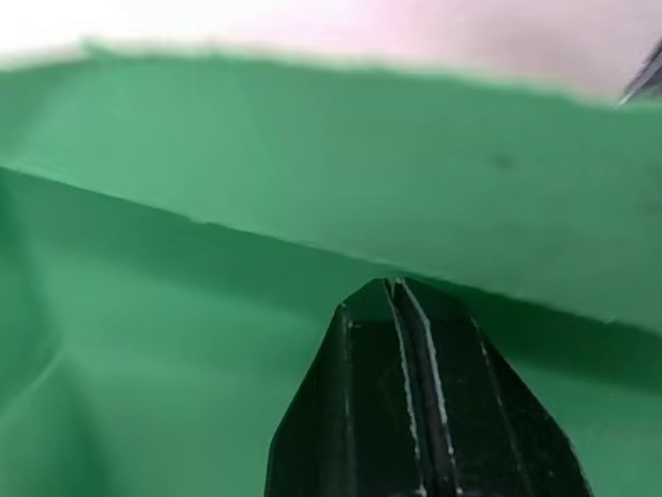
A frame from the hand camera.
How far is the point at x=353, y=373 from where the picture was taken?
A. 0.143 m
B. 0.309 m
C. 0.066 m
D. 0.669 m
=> C. 0.066 m
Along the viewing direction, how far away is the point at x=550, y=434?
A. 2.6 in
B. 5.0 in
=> A. 2.6 in
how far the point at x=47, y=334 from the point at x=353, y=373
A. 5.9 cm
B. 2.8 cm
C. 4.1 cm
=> A. 5.9 cm
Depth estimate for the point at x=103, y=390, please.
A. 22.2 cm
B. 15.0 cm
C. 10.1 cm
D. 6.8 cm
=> C. 10.1 cm
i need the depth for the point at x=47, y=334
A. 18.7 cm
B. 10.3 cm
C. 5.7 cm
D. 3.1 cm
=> B. 10.3 cm
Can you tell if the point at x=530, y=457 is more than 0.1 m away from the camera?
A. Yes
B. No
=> B. No
